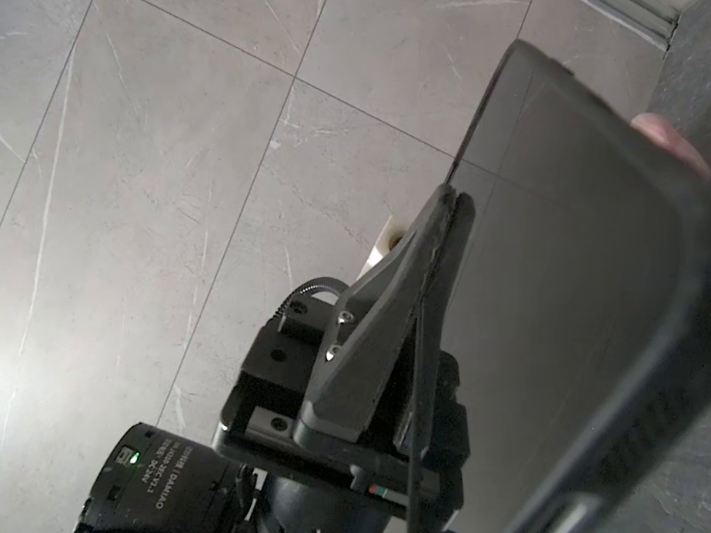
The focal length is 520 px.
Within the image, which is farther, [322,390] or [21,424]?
[21,424]

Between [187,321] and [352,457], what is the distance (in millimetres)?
556

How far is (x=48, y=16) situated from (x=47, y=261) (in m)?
0.272

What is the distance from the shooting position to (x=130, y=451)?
0.238 metres

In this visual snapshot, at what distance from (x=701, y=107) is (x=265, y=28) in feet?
1.710

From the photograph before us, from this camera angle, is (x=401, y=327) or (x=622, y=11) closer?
(x=401, y=327)

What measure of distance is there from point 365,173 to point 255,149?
141 millimetres

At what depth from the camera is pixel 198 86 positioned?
0.684 meters

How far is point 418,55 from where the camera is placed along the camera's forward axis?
0.692 meters

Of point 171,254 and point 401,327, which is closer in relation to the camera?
point 401,327

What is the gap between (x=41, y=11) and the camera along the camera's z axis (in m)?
0.676

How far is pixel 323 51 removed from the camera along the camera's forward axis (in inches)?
27.10

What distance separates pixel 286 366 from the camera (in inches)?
7.75

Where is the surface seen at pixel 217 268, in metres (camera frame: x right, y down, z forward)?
(-0.169, 0.003, 0.686)

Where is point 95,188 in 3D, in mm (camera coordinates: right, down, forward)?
(-308, -86, 678)

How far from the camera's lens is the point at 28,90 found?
676mm

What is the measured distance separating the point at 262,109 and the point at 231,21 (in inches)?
4.20

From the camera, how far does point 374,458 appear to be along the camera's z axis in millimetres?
168

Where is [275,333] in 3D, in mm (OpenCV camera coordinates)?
(-30, 25, 209)

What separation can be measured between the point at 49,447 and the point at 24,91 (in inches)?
15.67

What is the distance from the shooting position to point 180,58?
68.3 centimetres
